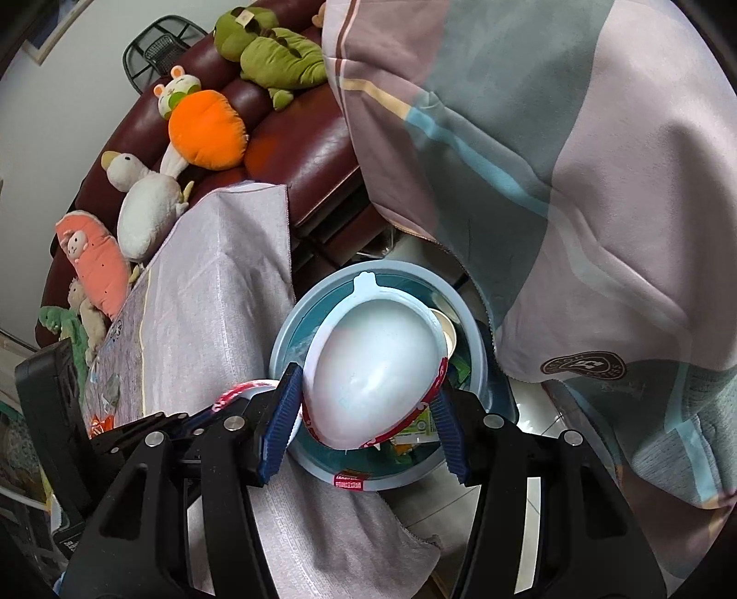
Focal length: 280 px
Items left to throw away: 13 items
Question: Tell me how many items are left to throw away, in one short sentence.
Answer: There are 13 items left to throw away.

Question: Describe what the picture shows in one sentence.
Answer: A gripper with blue fingertips holds a white container above a round light-blue bin, with draped fabrics on either side and plush toys on a sofa behind.

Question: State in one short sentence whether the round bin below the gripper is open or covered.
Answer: The bin is open at the top.

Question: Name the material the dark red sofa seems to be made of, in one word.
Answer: Leather

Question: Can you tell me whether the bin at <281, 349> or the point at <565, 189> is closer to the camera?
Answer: The point at <565, 189> is nearer.

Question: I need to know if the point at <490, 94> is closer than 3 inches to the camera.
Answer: No

